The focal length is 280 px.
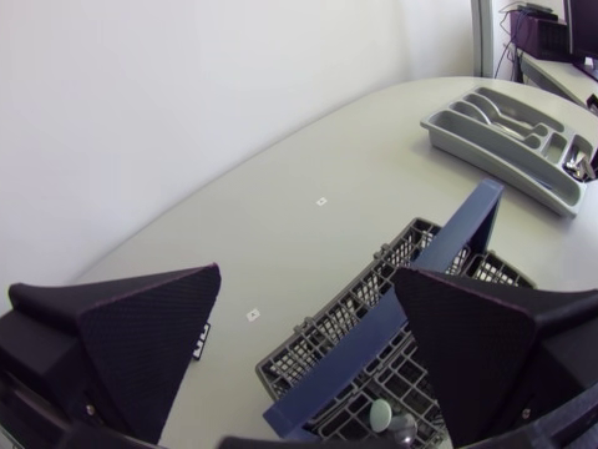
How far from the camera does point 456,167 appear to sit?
47.1 cm

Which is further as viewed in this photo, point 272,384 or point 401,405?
point 272,384

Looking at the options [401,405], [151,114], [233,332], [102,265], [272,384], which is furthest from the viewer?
[102,265]

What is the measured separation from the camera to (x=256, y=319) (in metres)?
0.38

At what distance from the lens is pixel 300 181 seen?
1.858 ft

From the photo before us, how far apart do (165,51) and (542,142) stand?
782 mm

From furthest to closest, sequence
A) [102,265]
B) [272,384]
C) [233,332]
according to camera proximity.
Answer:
1. [102,265]
2. [233,332]
3. [272,384]

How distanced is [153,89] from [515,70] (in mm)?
1560

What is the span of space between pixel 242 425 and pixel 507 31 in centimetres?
176.8

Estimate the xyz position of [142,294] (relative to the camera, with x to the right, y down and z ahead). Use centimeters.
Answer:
(-4.0, 1.9, 6.4)

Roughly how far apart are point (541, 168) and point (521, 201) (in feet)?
0.29

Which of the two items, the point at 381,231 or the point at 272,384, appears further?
the point at 381,231

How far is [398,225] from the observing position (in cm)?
42.5

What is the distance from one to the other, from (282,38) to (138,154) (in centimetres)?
42.9

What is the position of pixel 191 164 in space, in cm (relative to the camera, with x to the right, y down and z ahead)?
(-25.5, -13.9, 62.1)

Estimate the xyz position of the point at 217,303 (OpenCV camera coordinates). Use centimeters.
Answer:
(-12.7, 12.4, 41.7)

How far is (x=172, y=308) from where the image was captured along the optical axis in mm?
77

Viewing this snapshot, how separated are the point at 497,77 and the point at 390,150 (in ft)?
3.41

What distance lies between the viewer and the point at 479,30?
609 millimetres

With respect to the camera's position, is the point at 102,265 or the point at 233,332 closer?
the point at 233,332

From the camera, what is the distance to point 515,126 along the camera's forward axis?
1.562 feet

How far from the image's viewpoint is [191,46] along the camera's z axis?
0.48 metres

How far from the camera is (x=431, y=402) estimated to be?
0.531 feet
